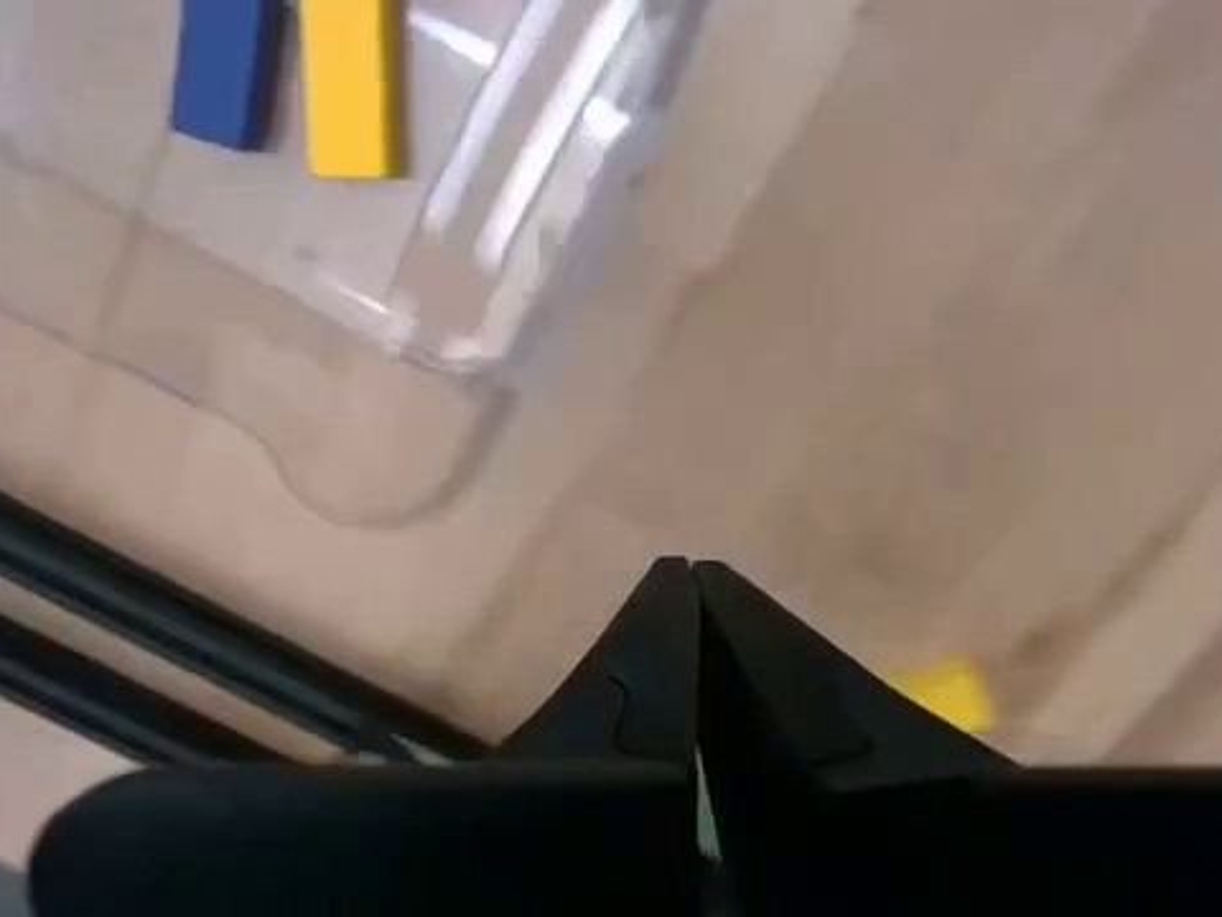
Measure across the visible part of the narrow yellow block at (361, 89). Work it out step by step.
Real size: about 2.9 cm
Endpoints: (304, 89), (400, 89)
Size in the image = 400 - 304 = 96 px
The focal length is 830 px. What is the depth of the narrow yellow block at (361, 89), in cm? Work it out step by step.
Distance = focal length * real size / size in the image = 830 * 2.9 / 96 = 25.1 cm
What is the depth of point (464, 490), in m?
0.313
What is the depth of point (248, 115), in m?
0.259
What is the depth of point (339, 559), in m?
0.326
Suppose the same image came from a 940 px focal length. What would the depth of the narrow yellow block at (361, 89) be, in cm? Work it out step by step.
Distance = focal length * real size / size in the image = 940 * 2.9 / 96 = 28.4 cm
